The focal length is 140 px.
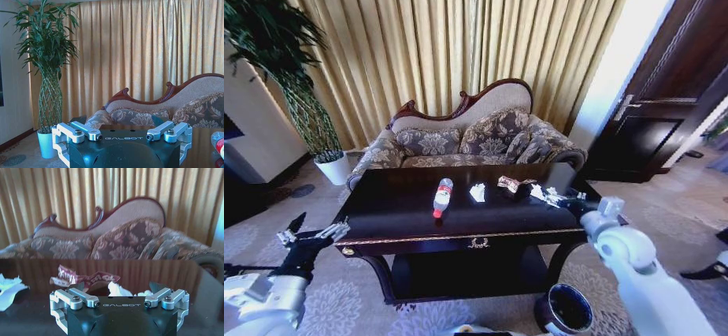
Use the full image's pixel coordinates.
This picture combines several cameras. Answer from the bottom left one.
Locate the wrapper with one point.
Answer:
[82, 276]

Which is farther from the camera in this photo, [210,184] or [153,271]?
[210,184]

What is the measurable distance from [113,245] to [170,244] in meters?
0.622

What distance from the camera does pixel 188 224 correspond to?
2167mm

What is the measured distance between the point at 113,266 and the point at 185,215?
210.6 centimetres

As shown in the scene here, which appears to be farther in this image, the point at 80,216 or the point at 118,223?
the point at 80,216

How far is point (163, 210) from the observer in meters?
1.608

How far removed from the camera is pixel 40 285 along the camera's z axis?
0.391 m

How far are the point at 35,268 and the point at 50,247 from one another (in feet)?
3.525

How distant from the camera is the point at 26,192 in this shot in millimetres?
2099

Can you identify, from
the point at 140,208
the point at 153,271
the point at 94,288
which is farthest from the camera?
the point at 140,208

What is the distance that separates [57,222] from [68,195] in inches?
23.92

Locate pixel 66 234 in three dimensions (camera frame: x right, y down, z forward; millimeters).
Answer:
(-533, -221, 1661)

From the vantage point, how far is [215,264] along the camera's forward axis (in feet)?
2.865

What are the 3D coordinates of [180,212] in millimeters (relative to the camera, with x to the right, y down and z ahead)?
(1107, -636, 2150)

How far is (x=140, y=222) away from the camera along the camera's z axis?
1.403 metres

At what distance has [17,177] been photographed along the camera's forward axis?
202.5 cm

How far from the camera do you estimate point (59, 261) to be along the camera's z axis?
21.52 inches
